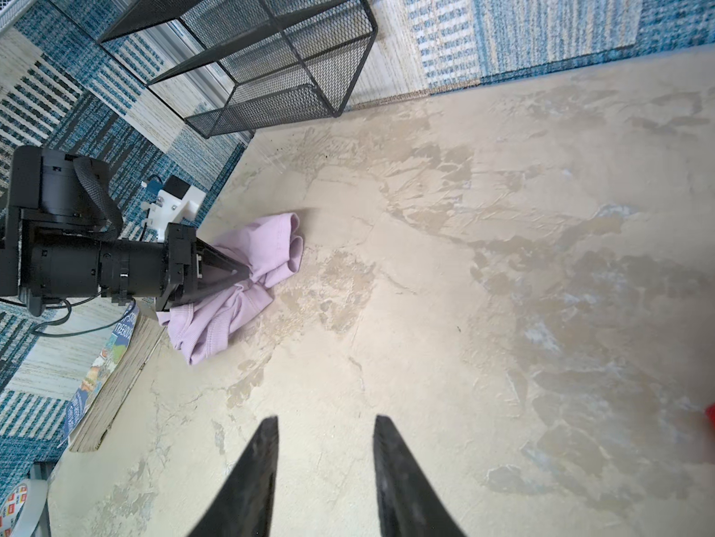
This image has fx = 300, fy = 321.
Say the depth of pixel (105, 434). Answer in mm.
417 millimetres
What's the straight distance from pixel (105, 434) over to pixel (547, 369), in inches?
22.4 inches
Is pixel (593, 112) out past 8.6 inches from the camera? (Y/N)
Y
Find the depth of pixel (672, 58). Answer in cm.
27.0 centimetres
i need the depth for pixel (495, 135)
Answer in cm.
32.0 centimetres
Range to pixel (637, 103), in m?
0.266 metres
